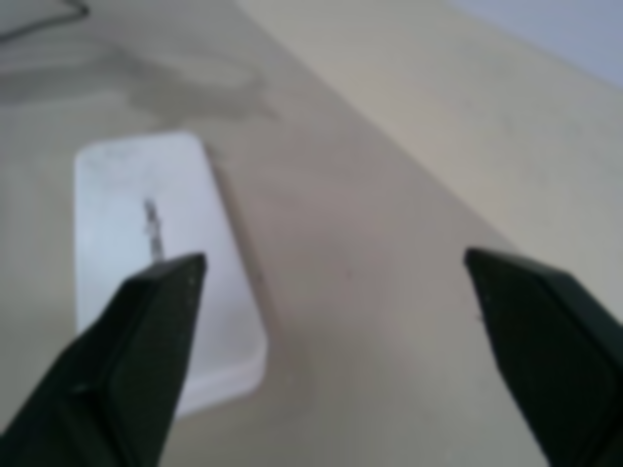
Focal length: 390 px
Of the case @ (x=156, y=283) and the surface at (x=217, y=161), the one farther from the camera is the surface at (x=217, y=161).
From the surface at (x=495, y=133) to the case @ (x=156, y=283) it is 403 mm.
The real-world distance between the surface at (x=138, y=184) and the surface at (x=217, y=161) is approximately 66 mm.
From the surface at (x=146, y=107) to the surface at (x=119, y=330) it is 318 mm.
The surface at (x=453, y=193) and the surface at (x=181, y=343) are 280 mm apart.
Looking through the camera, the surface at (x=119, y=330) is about 62 mm away.
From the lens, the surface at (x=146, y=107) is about 333 mm away.
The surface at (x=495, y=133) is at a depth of 389 mm.
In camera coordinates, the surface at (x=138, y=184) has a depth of 251 mm.
